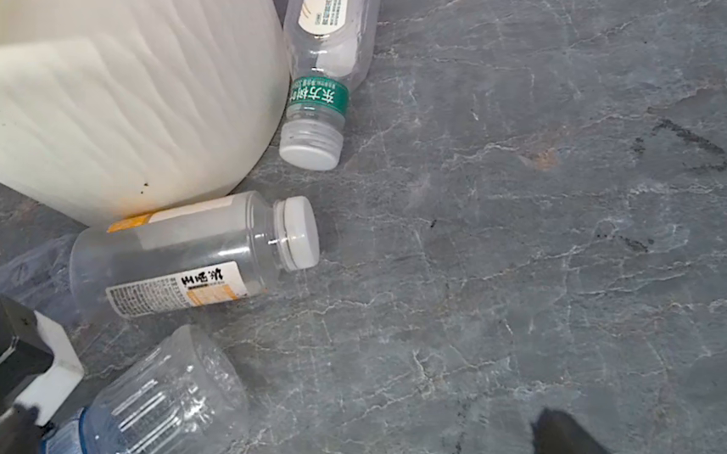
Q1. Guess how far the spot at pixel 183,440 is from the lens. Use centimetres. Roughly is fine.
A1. Approx. 31 cm.

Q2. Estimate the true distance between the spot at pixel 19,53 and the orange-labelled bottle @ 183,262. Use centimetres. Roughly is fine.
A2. Approx. 15 cm.

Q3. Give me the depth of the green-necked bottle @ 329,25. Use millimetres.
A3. Approx. 360 mm.

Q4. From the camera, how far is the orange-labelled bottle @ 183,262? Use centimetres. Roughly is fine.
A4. Approx. 33 cm.

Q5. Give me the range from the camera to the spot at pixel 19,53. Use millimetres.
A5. Approx. 206 mm.

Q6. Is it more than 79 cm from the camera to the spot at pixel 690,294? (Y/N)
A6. N.

